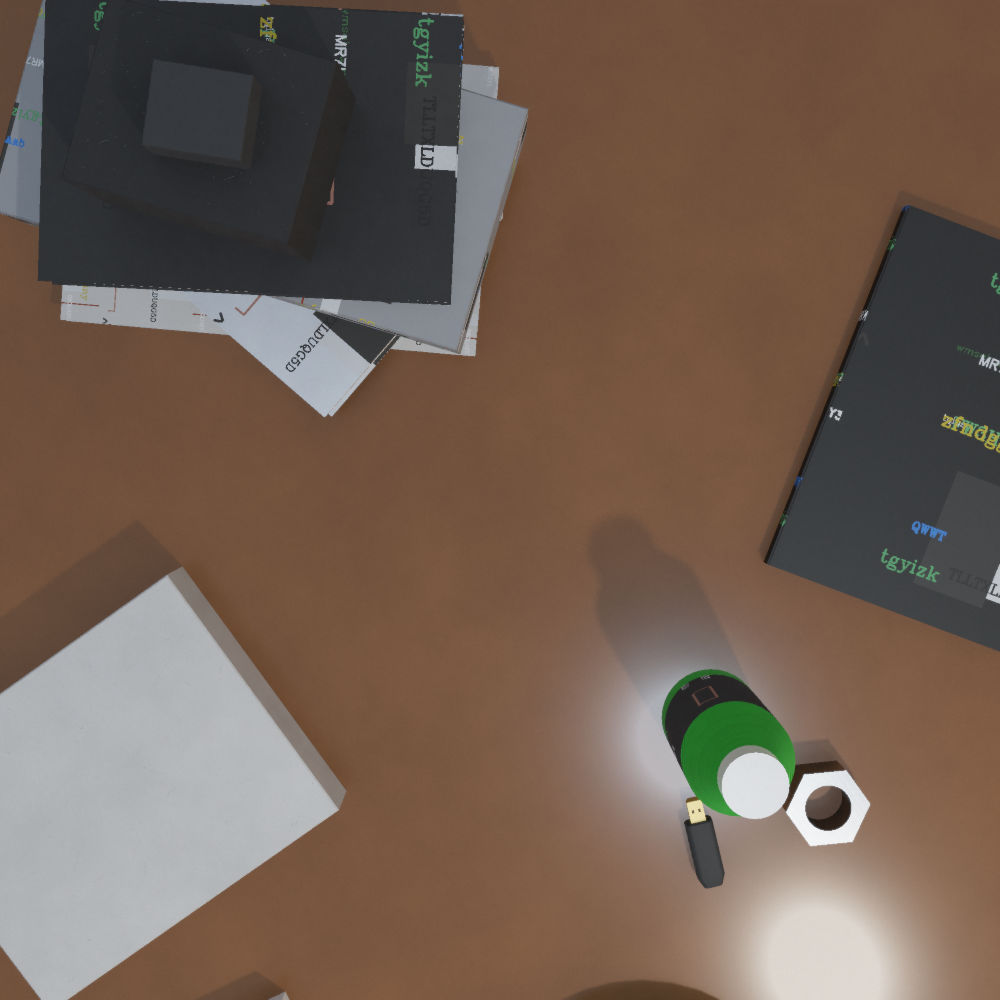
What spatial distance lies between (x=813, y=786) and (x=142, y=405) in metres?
0.408

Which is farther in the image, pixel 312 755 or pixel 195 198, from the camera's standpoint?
pixel 312 755

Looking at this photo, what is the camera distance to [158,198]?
53.2cm

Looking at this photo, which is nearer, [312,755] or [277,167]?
[277,167]

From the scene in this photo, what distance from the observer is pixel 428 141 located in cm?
59.9

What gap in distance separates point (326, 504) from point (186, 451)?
79 mm

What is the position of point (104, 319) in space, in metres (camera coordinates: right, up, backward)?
(-0.205, 0.094, -0.715)

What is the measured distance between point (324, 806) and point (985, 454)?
39.0 centimetres

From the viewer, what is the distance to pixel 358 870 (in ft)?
2.459

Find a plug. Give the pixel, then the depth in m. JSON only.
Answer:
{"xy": [703, 845], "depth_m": 0.737}

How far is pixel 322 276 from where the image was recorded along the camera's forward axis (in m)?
0.604

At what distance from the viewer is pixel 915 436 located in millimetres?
722

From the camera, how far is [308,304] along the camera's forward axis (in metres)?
0.625

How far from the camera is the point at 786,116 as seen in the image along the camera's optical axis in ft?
2.361

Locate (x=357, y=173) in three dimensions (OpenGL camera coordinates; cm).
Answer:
(-6.2, 14.2, -60.0)

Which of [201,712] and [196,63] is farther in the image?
[201,712]

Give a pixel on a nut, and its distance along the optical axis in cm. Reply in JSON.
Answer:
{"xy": [839, 820], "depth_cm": 73.5}

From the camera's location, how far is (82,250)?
603mm

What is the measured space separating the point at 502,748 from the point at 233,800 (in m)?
0.144
